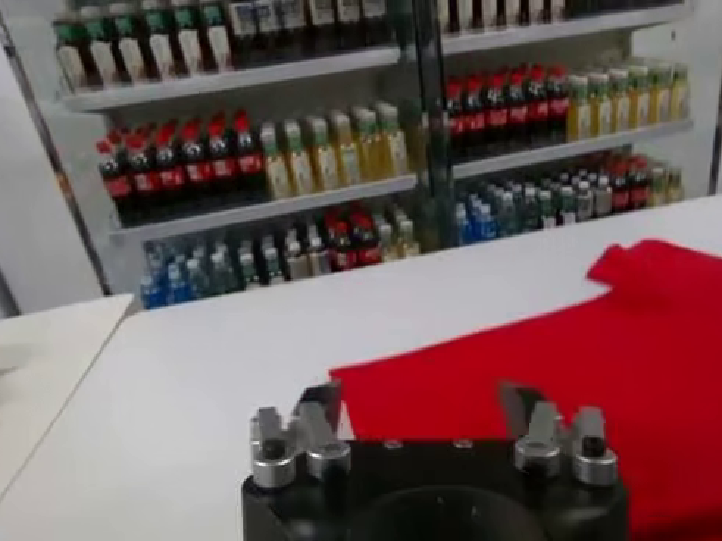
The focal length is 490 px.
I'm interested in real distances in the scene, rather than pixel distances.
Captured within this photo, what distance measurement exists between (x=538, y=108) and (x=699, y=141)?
0.60 m

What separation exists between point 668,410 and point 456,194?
4.674 ft

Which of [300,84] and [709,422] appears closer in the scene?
[709,422]

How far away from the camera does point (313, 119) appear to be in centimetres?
145.6

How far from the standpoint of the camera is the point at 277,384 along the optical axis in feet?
1.59

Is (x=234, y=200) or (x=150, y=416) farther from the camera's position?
(x=234, y=200)

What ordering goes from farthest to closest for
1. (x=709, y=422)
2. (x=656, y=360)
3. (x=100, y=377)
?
(x=100, y=377), (x=656, y=360), (x=709, y=422)

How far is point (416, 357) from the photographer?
0.48m

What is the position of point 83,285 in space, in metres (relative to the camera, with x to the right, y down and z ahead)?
(-1.132, 0.064, 2.036)

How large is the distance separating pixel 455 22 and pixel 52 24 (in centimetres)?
103.2

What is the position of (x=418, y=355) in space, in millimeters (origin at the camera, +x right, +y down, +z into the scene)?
(58, 85, 486)

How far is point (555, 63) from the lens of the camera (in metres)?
1.75

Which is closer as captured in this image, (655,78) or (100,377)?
(100,377)

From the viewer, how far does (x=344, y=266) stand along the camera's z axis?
1.53 m

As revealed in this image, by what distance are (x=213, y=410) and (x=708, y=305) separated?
1.659 feet

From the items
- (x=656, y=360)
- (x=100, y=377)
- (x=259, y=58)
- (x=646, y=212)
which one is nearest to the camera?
(x=656, y=360)

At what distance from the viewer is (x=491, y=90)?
4.769 feet

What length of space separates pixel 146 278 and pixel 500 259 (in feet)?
3.83

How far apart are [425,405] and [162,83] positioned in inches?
46.96

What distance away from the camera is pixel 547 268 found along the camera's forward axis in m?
0.61

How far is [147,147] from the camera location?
1.35 metres

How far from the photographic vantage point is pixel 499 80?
144.7cm

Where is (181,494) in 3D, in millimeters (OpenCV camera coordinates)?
(-137, 172, 376)
